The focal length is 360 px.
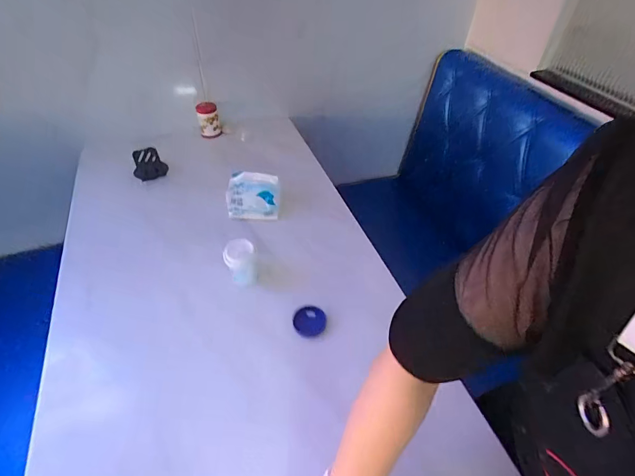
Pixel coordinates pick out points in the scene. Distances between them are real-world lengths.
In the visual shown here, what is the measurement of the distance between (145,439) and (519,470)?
0.509 metres

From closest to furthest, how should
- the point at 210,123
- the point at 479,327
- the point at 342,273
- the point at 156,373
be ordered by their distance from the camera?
the point at 479,327
the point at 156,373
the point at 342,273
the point at 210,123

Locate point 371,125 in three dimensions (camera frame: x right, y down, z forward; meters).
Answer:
(0.216, -0.456, 1.465)

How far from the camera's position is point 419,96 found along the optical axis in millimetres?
1339

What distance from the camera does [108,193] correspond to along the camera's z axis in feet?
2.792

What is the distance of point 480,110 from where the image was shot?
1.039 metres

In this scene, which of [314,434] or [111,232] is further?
[111,232]

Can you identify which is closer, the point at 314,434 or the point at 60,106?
the point at 314,434

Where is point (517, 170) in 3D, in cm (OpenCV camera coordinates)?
(57.3, -19.4, 104.0)

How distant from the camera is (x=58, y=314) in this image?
0.621 meters

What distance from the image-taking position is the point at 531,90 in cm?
100.9

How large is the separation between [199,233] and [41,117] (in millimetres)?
850

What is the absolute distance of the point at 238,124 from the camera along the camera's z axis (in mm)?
1052

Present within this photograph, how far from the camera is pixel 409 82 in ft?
4.058

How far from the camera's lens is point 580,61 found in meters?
0.982

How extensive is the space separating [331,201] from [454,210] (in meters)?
0.434

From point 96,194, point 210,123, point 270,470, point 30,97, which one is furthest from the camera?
point 30,97

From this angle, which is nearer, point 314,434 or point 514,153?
point 314,434

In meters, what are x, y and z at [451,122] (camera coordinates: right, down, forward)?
(0.397, -0.342, 1.077)

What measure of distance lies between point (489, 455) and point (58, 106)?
55.71 inches

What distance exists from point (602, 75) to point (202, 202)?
112.8 cm

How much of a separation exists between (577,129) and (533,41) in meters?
0.279

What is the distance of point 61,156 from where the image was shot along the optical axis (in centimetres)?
129.5
